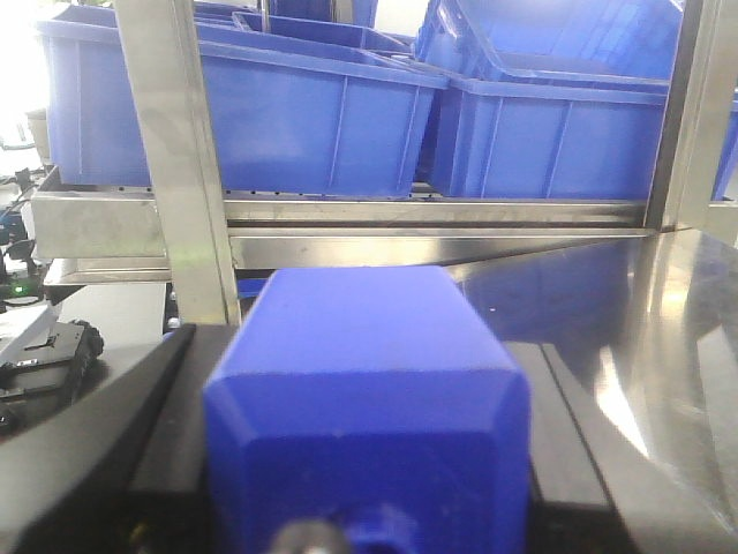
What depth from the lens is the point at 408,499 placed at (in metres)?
0.07

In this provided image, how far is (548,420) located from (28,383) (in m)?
1.61

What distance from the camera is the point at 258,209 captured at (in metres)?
0.64

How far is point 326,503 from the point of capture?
0.07m

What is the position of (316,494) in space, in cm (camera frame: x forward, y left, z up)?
(6.8, 0.5, -2.9)

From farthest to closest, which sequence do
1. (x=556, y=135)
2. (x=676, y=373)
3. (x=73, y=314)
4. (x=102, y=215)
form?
(x=73, y=314)
(x=556, y=135)
(x=102, y=215)
(x=676, y=373)

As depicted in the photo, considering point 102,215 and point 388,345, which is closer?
point 388,345

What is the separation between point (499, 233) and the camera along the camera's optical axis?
715 millimetres

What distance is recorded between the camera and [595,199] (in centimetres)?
78.7

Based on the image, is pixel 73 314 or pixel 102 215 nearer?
pixel 102 215

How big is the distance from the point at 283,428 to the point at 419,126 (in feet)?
2.33

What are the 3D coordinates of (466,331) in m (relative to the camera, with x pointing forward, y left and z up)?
(0.083, -0.016, -0.012)

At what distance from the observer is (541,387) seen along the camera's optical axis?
94 mm

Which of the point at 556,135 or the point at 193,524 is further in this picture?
the point at 556,135

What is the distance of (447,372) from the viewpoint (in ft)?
0.23

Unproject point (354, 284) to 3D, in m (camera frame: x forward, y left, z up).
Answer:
(0.118, 0.000, -0.007)

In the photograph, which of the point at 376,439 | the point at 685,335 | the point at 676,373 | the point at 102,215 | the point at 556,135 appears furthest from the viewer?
the point at 556,135

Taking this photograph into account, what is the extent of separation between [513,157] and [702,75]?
0.23 meters

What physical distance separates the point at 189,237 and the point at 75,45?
217 millimetres

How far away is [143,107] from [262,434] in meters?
0.52

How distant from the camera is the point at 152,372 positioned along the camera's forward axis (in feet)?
0.30

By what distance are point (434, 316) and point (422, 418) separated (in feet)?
0.09

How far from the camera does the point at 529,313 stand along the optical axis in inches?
23.00
